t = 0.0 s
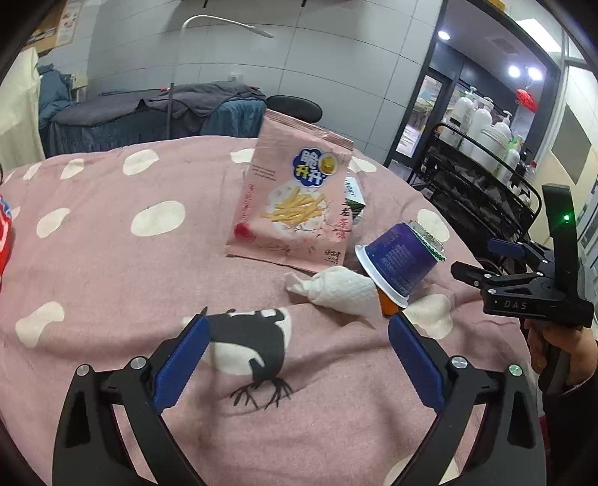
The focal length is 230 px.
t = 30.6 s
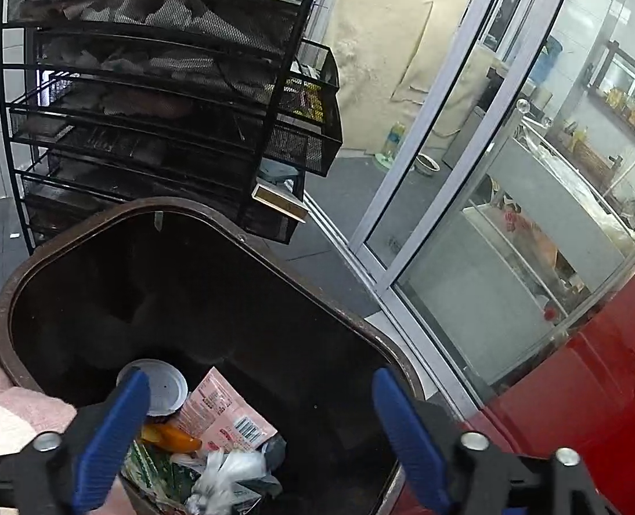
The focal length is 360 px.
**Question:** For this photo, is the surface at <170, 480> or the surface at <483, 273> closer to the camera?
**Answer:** The surface at <170, 480>.

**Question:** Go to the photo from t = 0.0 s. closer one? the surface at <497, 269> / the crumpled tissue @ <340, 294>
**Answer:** The crumpled tissue @ <340, 294>.

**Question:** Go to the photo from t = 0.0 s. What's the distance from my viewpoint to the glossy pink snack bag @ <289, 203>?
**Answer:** Approximately 19.4 centimeters.

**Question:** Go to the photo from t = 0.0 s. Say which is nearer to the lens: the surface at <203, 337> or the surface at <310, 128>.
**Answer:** The surface at <203, 337>.

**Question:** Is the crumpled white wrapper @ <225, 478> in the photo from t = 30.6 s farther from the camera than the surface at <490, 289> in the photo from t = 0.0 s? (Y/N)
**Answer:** Y.

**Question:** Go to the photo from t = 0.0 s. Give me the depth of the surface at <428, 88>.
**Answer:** Approximately 285.5 centimeters.

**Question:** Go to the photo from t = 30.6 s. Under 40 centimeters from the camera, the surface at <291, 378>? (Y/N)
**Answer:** Y.

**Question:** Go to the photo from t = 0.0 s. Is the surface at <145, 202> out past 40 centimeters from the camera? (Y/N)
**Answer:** N.

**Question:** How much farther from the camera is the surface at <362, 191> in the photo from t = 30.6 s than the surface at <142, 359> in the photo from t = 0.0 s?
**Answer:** 167.1 centimeters.

